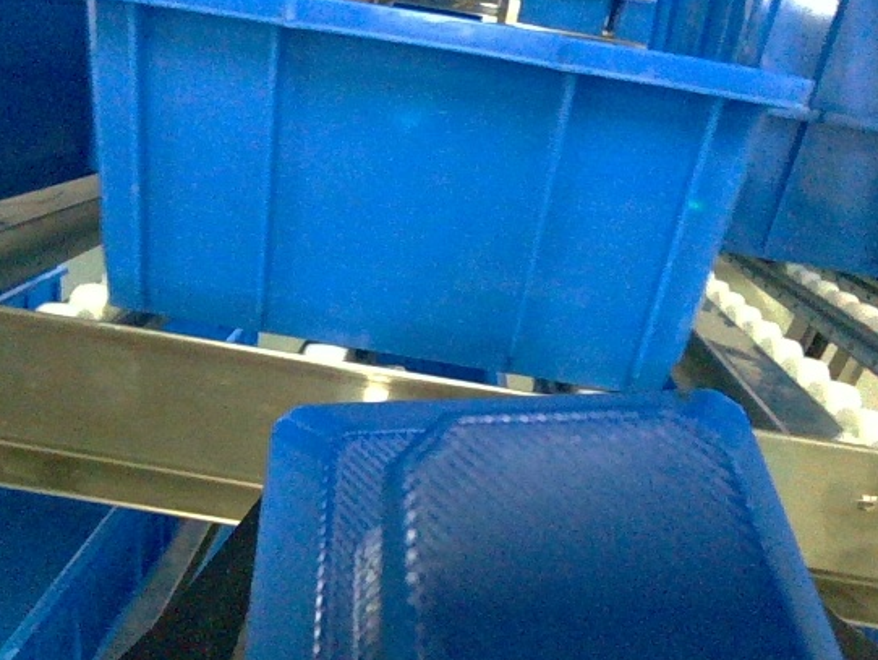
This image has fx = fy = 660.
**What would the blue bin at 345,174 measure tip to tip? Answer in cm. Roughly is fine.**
approximately 30 cm

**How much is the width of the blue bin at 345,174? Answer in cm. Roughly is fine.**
approximately 16 cm

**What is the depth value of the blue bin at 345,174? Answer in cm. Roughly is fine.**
approximately 31 cm

